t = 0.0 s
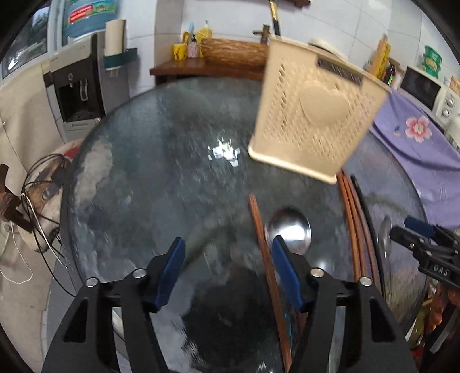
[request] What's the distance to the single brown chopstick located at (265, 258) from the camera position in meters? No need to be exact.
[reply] 0.14m
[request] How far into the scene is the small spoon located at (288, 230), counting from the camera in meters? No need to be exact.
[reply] 0.15m
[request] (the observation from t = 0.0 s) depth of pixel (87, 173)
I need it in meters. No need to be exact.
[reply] 0.18m
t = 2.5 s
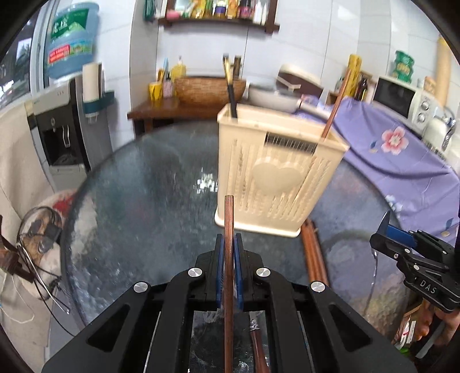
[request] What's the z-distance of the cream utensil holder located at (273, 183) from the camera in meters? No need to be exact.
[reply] 0.19m
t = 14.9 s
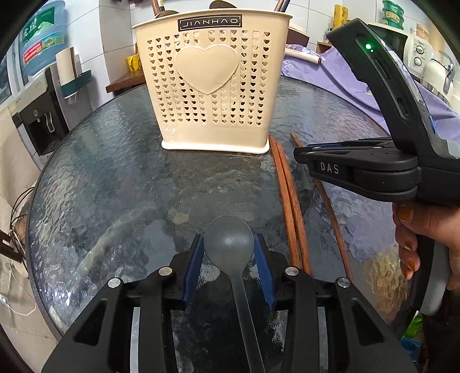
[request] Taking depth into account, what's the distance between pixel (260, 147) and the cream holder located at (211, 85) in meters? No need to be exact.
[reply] 0.09m
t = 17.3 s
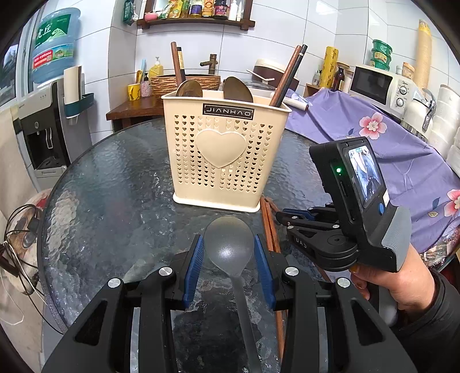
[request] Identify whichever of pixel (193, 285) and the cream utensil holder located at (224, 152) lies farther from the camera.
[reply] the cream utensil holder located at (224, 152)
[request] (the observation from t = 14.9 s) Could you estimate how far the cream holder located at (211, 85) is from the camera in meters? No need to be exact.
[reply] 0.14m
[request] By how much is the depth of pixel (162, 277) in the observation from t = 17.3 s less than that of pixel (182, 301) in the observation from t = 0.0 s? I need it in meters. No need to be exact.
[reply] 0.04m
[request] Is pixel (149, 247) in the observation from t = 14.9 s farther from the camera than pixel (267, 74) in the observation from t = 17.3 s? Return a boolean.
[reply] false
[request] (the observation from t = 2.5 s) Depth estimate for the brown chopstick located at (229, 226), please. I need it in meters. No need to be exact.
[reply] 0.12m
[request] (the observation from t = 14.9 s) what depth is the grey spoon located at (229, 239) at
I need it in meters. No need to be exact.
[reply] 0.12m
